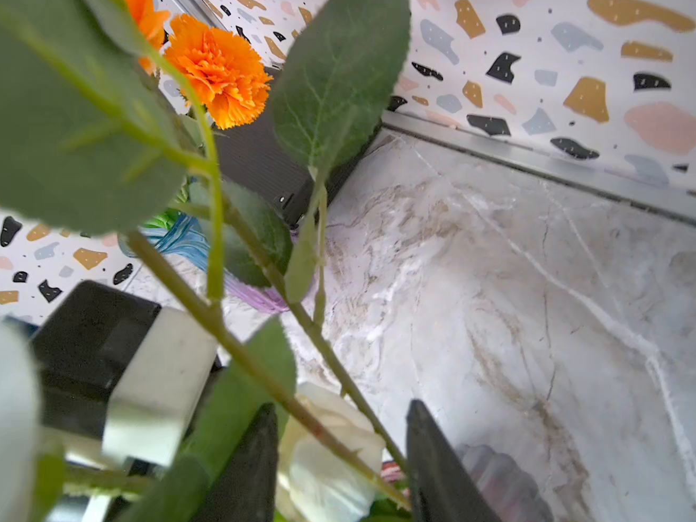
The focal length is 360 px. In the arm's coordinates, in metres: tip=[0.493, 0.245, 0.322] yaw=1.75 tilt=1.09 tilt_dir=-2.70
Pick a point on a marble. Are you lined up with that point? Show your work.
Marble: pixel (616, 344)
Spot straight below the gripper: (491, 448)
Offset right in the picture ≈ 0.119 m
Offset up in the picture ≈ 0.073 m
Picture right, in the arm's axes = (cos(yaw), sin(yaw)) = (cos(1.75), sin(1.75)) = (-0.178, 0.984)
Picture up, in the arm's axes = (-sin(yaw), cos(yaw)) = (-0.984, -0.178)
Move = offset right × picture right + offset up × picture up = 0.119 × (-0.178, 0.984) + 0.073 × (-0.984, -0.178) = (-0.093, 0.104) m
New position = tip + move = (0.493, 0.245) + (-0.093, 0.104) = (0.400, 0.349) m
Distance to move = √((-0.093)² + 0.104²) = 0.140 m
Lined up (within 0.02 m)? 0.140 ≥ 0.02, so no
